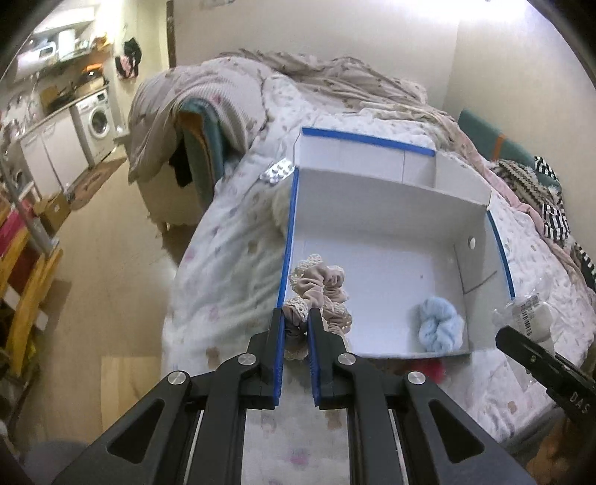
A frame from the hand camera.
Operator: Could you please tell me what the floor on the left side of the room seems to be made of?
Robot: It seems to be made of smooth, light brown wood or a wood-look laminate.
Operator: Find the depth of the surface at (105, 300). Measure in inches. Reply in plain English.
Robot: That's 31.8 inches.
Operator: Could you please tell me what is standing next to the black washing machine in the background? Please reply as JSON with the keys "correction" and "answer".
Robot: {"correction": "The washing machine is white, not black.", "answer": "White cabinets stand next to it."}
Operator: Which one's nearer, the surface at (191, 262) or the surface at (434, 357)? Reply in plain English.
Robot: The surface at (434, 357) is in front.
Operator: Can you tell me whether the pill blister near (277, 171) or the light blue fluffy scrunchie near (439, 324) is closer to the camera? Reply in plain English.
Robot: The closer one is the light blue fluffy scrunchie.
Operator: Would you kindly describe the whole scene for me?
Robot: A black two-jawed gripper reaches over a bed covered with pale patterned bedding, where an open box holds a few soft, fluffy or ruffled items. To the left there is a light-coloured floor and some wooden steps, with a kitchen area and a washing machine in the background. The walls are plain and pale, and more fabric is bunched up at the far end of the bed.
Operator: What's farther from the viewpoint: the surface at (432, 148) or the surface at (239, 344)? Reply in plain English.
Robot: The farther one is the surface at (432, 148).
